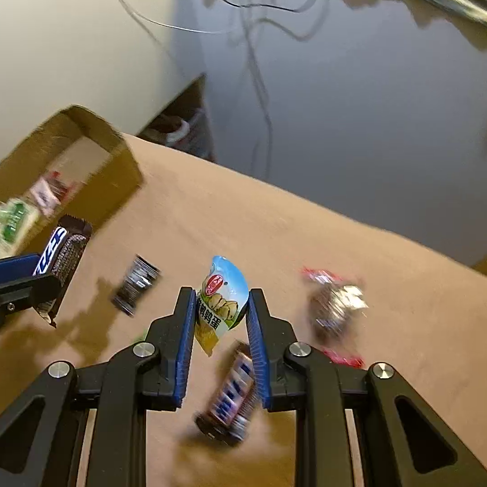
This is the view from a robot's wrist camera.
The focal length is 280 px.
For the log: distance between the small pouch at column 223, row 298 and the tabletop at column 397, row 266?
20 centimetres
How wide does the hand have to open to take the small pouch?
2 centimetres
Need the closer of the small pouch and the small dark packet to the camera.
the small pouch
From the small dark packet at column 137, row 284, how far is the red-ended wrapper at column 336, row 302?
17 centimetres
